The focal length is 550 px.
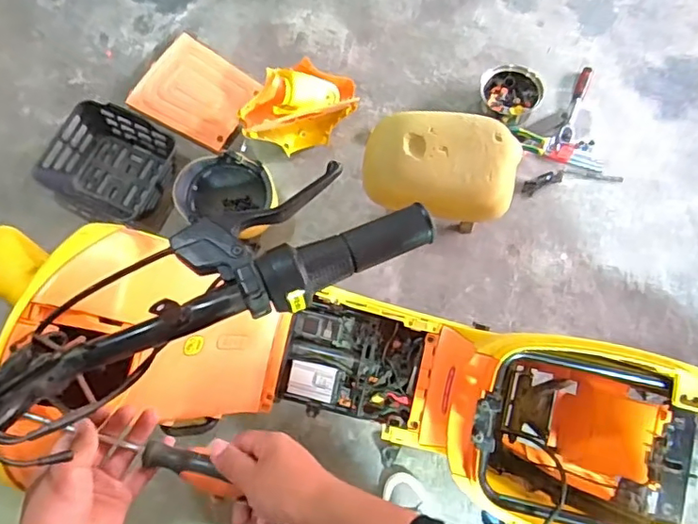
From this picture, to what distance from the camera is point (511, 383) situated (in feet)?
3.446

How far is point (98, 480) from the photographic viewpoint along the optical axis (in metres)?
0.488

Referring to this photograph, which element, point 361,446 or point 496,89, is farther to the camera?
point 496,89

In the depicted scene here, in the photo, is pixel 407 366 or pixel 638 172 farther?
pixel 638 172

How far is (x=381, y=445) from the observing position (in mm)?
1275

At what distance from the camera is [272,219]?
46.1cm

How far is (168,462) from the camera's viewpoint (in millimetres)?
497

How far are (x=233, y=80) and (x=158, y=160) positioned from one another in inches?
11.92

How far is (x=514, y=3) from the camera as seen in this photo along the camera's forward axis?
1602mm

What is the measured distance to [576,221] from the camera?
1.386m

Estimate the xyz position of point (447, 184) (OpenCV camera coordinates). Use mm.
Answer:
(213, -167, 1166)

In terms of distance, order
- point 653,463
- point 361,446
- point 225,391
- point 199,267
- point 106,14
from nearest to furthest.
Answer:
1. point 199,267
2. point 653,463
3. point 225,391
4. point 361,446
5. point 106,14

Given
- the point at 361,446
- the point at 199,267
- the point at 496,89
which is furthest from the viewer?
the point at 496,89

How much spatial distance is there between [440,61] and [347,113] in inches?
13.27

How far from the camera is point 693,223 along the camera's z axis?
4.490 feet

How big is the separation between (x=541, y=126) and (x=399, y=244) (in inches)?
48.37

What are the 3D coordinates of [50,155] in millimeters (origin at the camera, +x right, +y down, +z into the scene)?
(-796, -286, 1498)

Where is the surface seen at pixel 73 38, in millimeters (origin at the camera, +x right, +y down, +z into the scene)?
(-827, -672, 1681)

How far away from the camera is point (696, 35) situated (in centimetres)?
151.3

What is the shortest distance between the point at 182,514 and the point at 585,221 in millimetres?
1220

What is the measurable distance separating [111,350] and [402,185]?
853 millimetres

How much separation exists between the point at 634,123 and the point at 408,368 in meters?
0.969

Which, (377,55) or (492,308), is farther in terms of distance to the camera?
(377,55)
